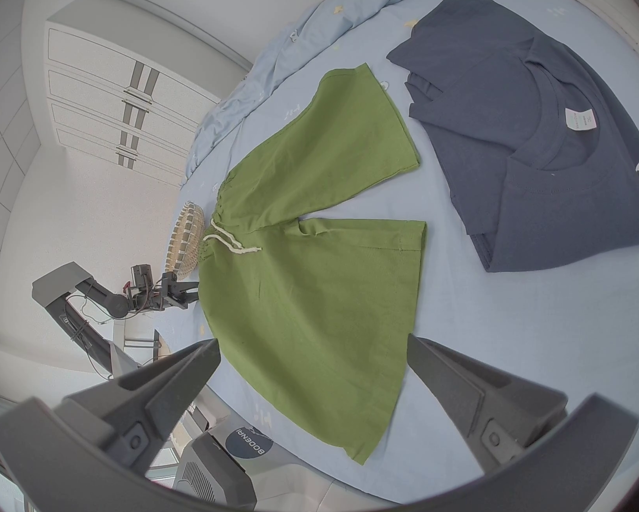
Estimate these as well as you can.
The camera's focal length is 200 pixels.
Pixel column 232, row 398 or pixel column 358, row 300: which one is farther away from the camera?
pixel column 232, row 398
Along the viewing direction, how far away is pixel column 291, row 353? A rough figure will do.
26 cm
Judging by depth only, is pixel column 329, row 336 nearer to the viewer than pixel column 326, row 84?
yes
Depth to pixel column 316, row 296, please. A rough figure will do.
25 cm
In this picture, how far from the camera is pixel column 227, row 384? A rough figure will do.
35 cm
